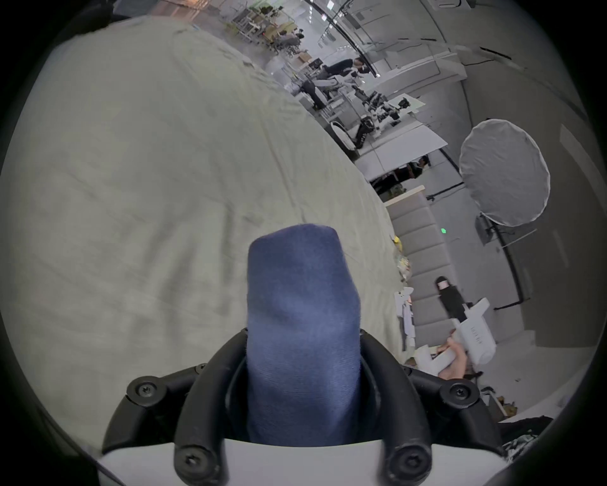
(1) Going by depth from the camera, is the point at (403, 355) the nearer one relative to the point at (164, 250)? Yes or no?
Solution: No
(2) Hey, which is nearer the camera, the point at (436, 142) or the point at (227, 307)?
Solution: Going with the point at (227, 307).
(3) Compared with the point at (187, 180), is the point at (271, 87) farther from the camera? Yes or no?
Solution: Yes
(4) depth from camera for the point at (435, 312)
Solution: Estimated at 33.9in.
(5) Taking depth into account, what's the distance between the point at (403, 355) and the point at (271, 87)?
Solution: Somewhere around 49.4in.
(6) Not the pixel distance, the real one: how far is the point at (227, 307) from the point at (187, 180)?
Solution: Roughly 6.3in.
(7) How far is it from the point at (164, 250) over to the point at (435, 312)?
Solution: Around 49.5in, point to point.
